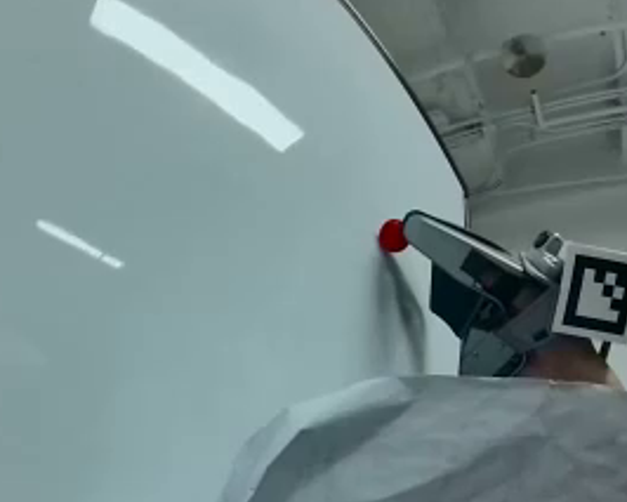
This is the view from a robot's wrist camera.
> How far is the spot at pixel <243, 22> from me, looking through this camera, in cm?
26.4
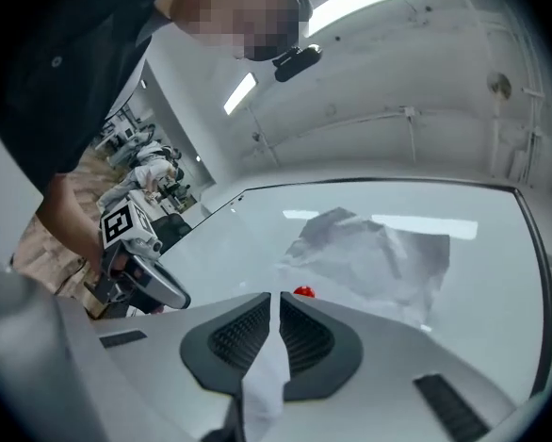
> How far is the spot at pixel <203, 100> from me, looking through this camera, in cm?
292.4
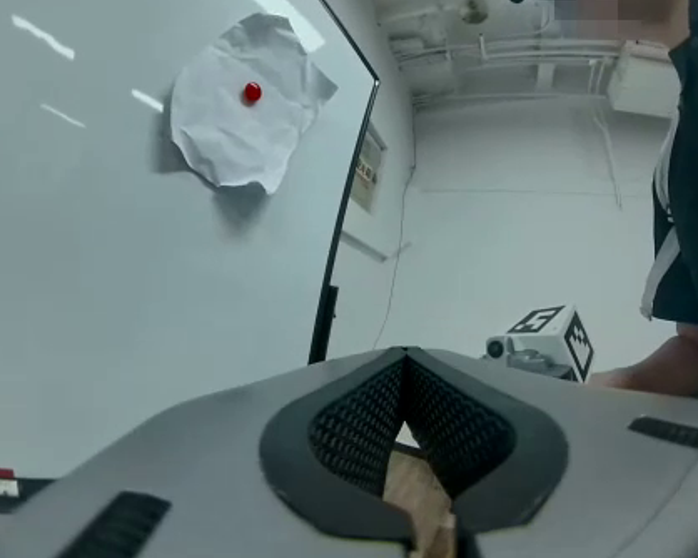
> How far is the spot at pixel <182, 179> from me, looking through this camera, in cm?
29.0
